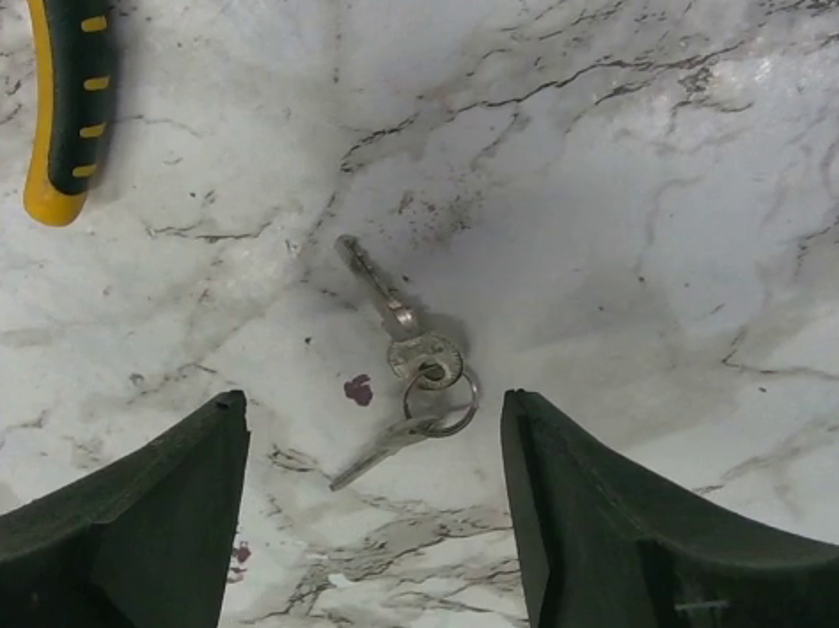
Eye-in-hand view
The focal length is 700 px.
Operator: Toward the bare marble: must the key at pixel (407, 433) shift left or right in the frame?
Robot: Right.
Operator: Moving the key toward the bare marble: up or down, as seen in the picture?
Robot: Up.
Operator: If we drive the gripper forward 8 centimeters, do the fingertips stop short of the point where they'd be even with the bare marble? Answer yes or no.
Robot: No.
